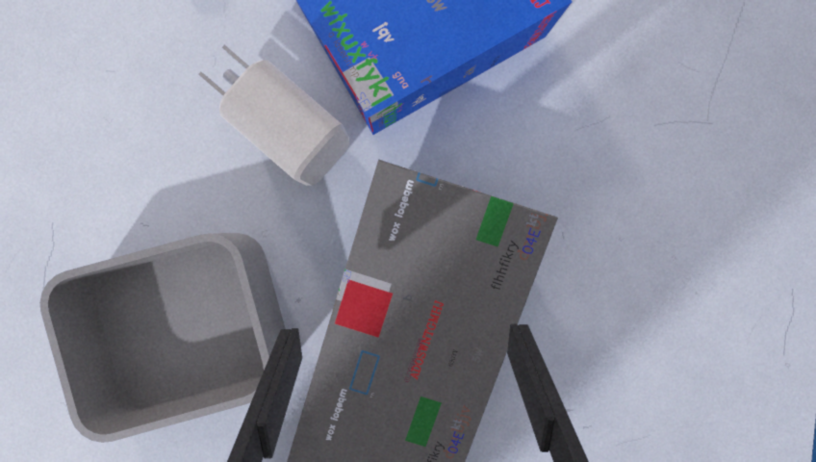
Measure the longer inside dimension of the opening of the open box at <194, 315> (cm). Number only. 6.7
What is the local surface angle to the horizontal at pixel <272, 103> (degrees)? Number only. 0
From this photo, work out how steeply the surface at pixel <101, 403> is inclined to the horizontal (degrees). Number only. 90
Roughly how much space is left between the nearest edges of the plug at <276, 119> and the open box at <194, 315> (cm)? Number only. 3.1
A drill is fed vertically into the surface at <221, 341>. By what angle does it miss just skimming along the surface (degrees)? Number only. 90
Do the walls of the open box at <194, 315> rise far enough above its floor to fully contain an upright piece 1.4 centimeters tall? yes
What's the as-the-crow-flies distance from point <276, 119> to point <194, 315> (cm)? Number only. 8.9
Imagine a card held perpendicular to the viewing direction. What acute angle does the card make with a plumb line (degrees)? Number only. 89
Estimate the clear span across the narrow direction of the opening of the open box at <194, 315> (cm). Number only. 5.7
